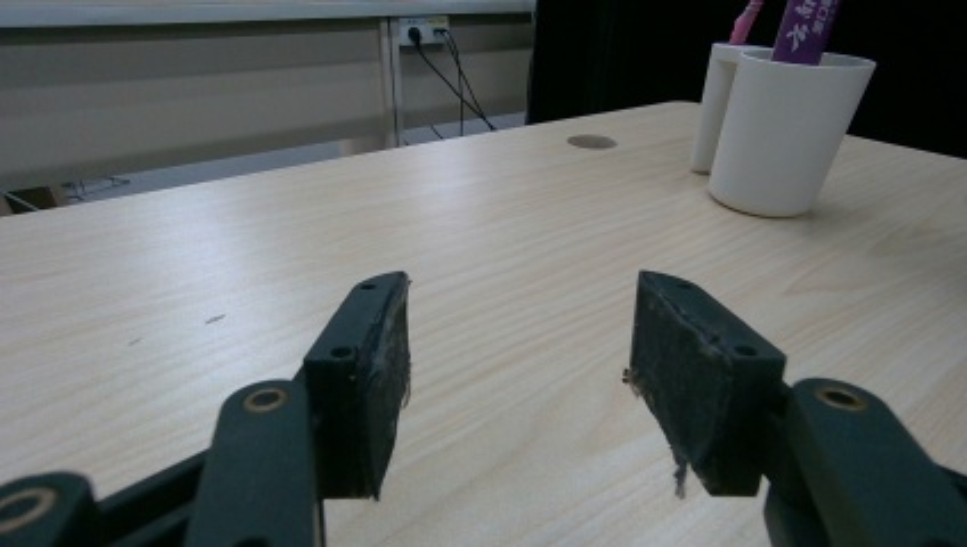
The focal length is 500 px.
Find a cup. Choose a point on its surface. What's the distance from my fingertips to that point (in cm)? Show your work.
Where the fingertips would meet: pixel (525, 306), depth ≈ 11.4 cm
Cup: pixel (776, 105), depth ≈ 29.9 cm
Forward = object depth - fingertip depth = 29.9 - 11.4 = 18.5 cm
Right of the fingertips ≈ 16.9 cm
Down from the fingertips ≈ -11.0 cm
Total distance = sqrt(forward^2 + right^2 + down^2) = sqrt(18.5^2 + 16.9^2 + (-11.0)^2) = 27.4 cm
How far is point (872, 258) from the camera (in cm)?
29.0
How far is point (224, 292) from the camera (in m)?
0.250
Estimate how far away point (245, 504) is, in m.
0.051
